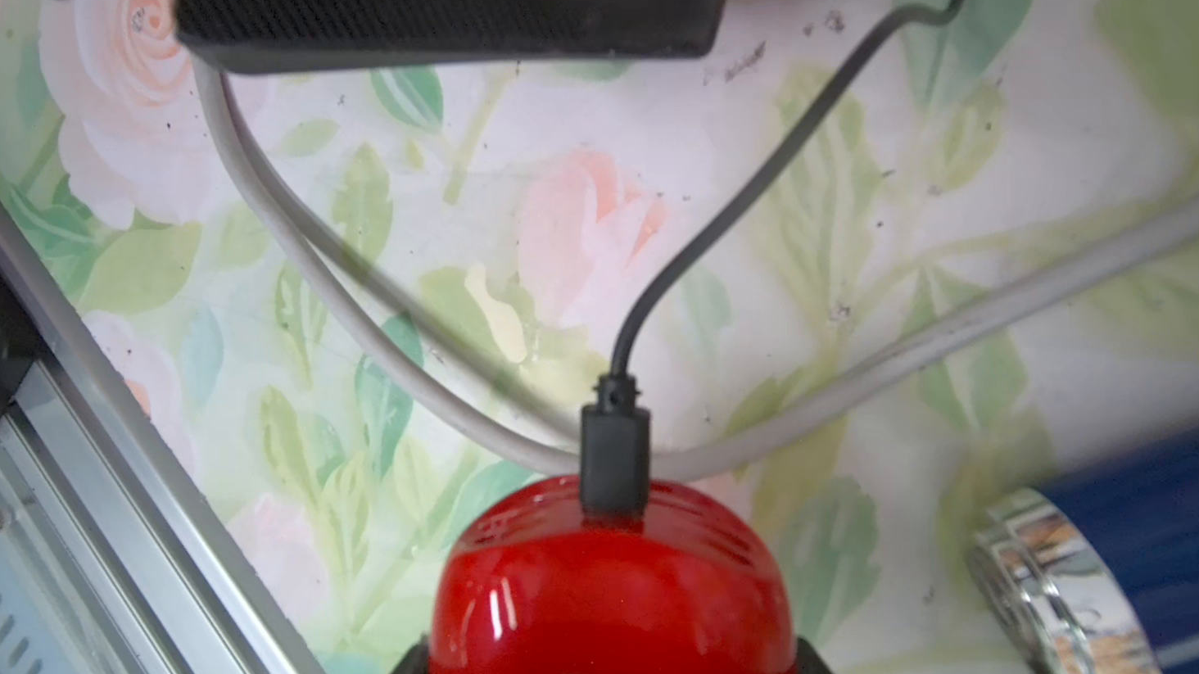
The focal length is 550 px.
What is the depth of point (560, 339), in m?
0.154
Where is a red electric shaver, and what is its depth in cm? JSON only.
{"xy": [610, 644], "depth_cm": 6.9}
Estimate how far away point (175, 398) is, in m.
0.197
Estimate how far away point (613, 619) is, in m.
0.070
